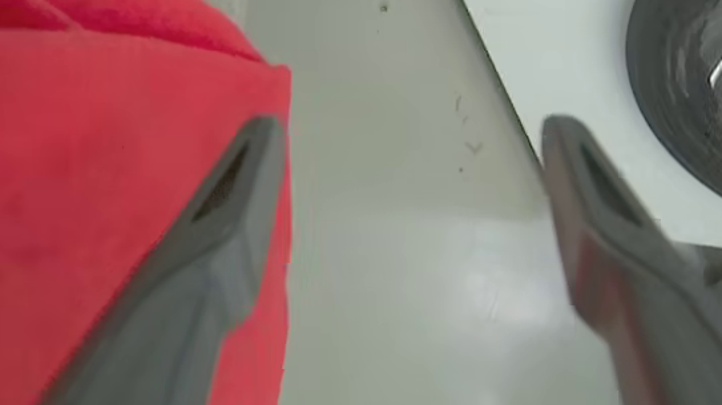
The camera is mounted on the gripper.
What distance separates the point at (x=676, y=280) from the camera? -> approx. 7.6 centimetres
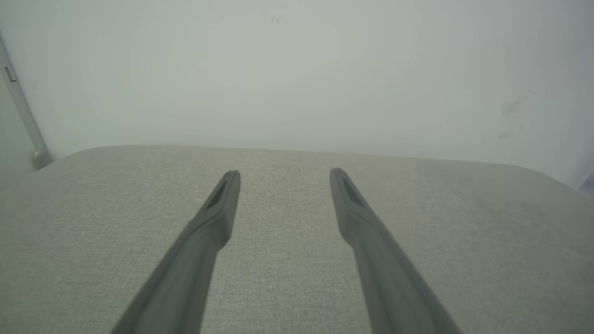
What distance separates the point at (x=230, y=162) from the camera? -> approx. 41.3 centimetres
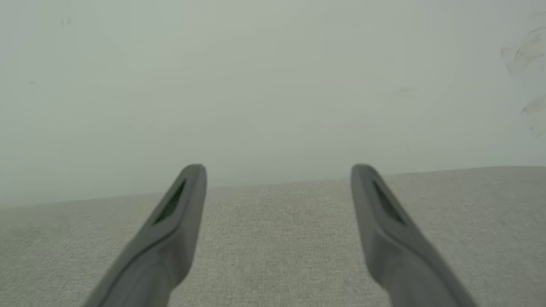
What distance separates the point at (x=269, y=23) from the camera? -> approx. 57.5 centimetres
